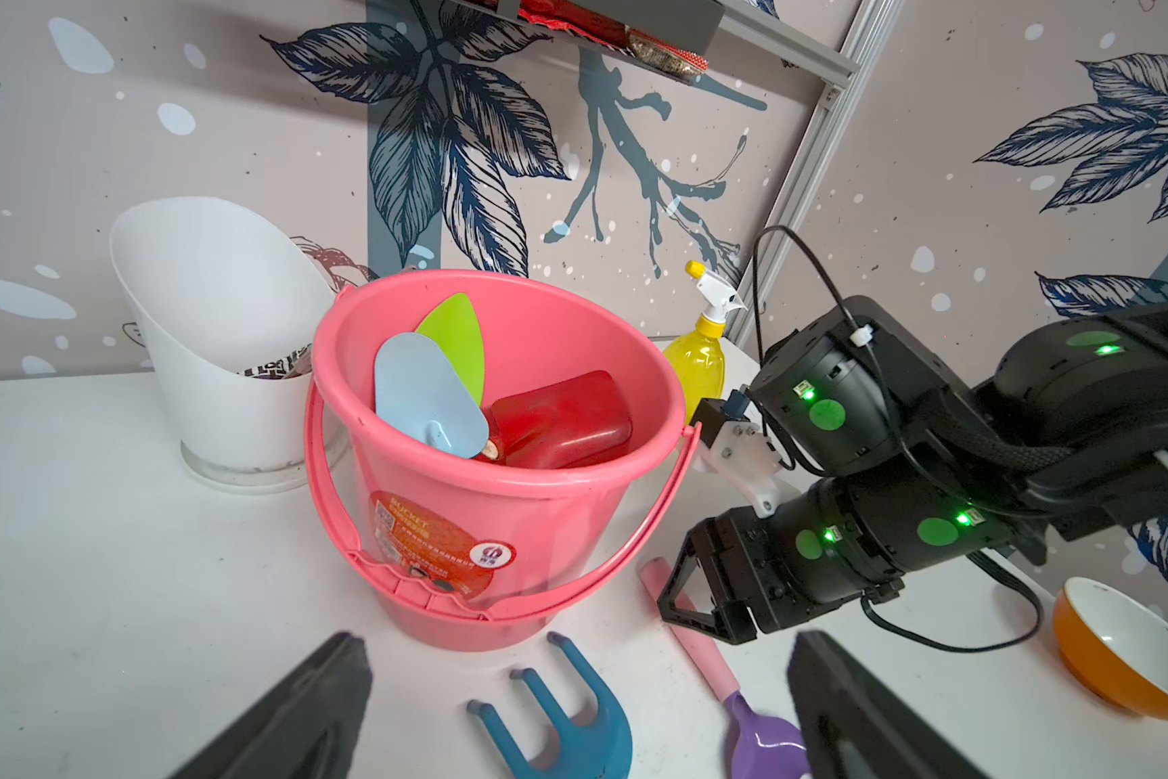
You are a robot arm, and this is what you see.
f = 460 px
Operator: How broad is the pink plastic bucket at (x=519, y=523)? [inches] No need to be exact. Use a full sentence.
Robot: The pink plastic bucket at (x=519, y=523) is roughly 9 inches across.
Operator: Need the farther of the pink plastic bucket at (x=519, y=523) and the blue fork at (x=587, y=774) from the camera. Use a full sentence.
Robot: Between the pink plastic bucket at (x=519, y=523) and the blue fork at (x=587, y=774), the one lying at greater depth is the blue fork.
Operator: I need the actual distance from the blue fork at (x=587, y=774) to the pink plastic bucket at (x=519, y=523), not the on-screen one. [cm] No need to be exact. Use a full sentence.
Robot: Between the blue fork at (x=587, y=774) and the pink plastic bucket at (x=519, y=523), the distance is 15 centimetres.
